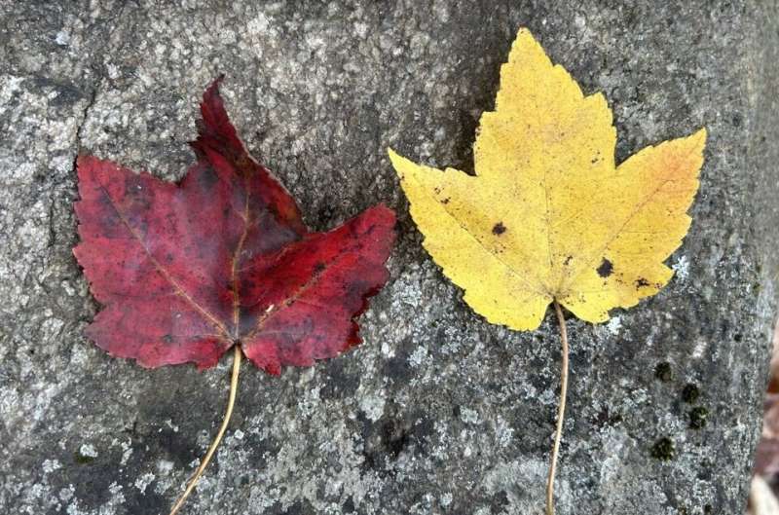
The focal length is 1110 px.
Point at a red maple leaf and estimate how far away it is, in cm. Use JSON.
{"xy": [222, 259], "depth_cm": 29.7}
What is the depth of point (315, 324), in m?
0.300
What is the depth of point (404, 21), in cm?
31.2
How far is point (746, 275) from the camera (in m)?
0.317
